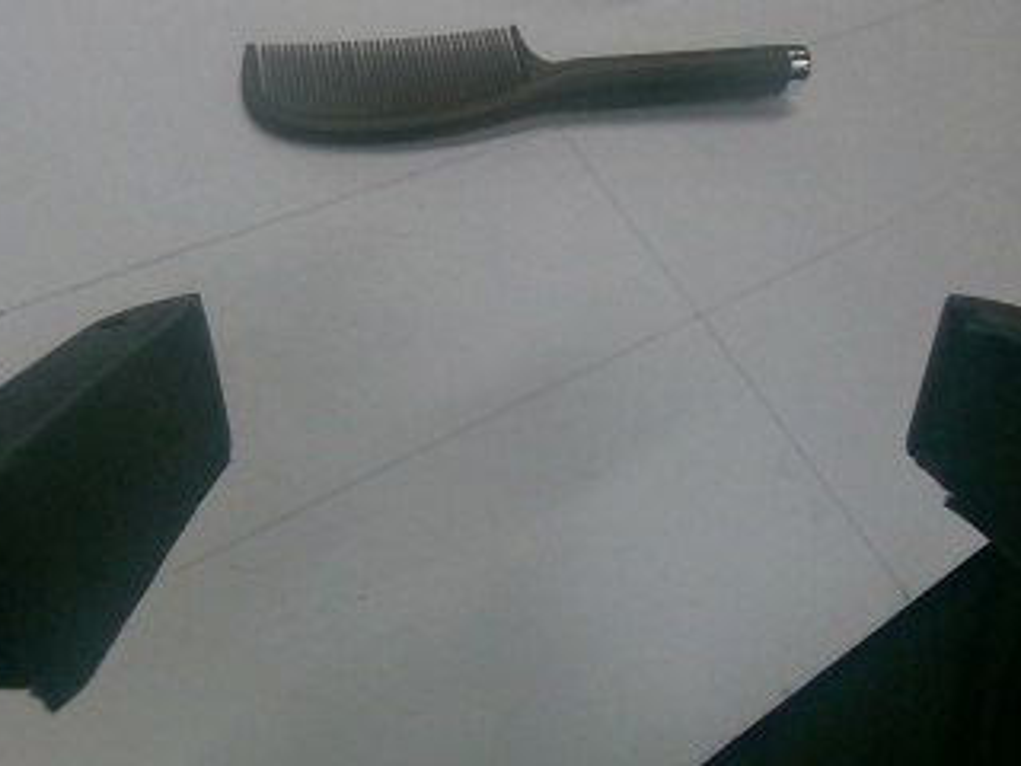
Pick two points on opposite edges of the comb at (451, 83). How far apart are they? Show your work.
Real size ≈ 21.5 cm
Edges: (243, 99), (810, 57)
Apparent size = √((810 − 243)² + (99 − 57)²) = 569 px
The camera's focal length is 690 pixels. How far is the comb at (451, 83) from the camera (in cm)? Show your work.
Depth = focal length × real size / apparent size = 690 × 21.5 / 569 = 26.1 cm
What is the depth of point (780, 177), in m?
0.266
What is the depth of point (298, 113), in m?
0.241
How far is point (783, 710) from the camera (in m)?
0.180
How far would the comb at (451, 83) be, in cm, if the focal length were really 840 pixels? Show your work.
Depth = focal length × real size / apparent size = 840 × 21.5 / 569 = 31.7 cm
